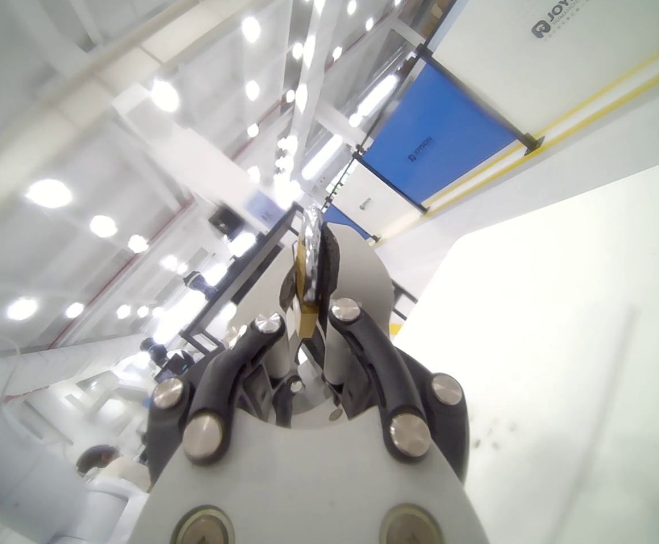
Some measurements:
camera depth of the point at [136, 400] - 19.5 ft
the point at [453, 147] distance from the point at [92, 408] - 25.6 ft
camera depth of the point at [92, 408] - 17.5 ft
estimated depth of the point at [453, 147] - 8.2 ft
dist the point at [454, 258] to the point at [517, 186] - 5.7 ft
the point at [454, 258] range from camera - 2.1 ft
